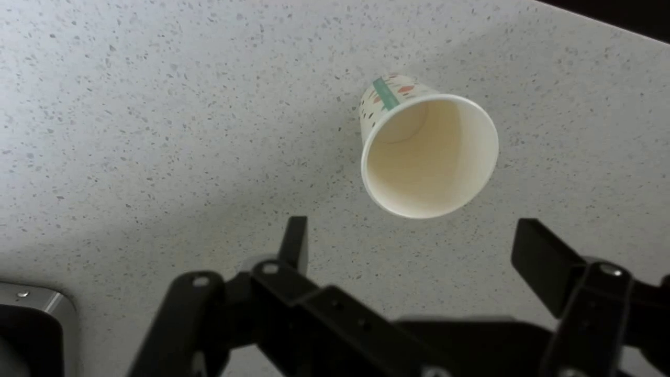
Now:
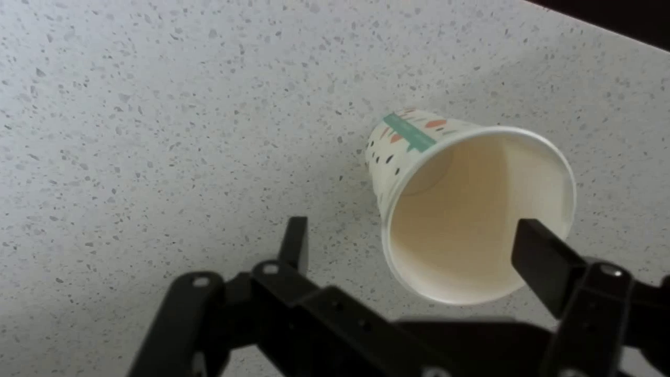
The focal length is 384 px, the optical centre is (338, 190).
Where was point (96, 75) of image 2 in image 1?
[152, 49]
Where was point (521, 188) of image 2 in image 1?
[467, 138]
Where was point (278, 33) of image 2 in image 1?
[290, 15]
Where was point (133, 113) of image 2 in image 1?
[180, 79]
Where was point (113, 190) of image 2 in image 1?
[166, 138]
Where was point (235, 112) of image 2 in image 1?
[257, 77]
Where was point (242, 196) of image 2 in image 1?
[263, 143]
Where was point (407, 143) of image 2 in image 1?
[382, 104]
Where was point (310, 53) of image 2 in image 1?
[314, 31]
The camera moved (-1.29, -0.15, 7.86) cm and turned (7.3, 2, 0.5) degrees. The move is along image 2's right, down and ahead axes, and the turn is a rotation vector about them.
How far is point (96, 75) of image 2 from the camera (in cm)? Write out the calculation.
Same point in image 1: (152, 49)
Lens distortion: small
With the camera's turn undone = (152, 49) rotated by (-7.3, -2, -0.5) degrees = (142, 102)
Shift in x = 142 − 96 = 46 px
Pixels from centre = 142 − 338 = -196 px
Depth = (focal length × move right − pixels from centre × move ahead) / shift = (384 × (-1.29) − (-196) × 7.86) / 46 = (-495.36 − (-1540.56)) / 46 = 1045.2 / 46 = 22.7 cm
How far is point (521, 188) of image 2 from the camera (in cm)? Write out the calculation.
Same point in image 1: (467, 138)
Lens distortion: small
With the camera's turn undone = (467, 138) rotated by (-7.3, -2, -0.5) degrees = (451, 186)
Shift in x = 451 − 521 = -70 px
Pixels from centre = 451 − 338 = 113 px
Depth = (focal length × move right − pixels from centre × move ahead) / shift = (384 × (-1.29) − 113 × 7.86) / (-70) = (-495.36 − 888.18) / (-70) = -1383.54 / (-70) = 19.8 cm
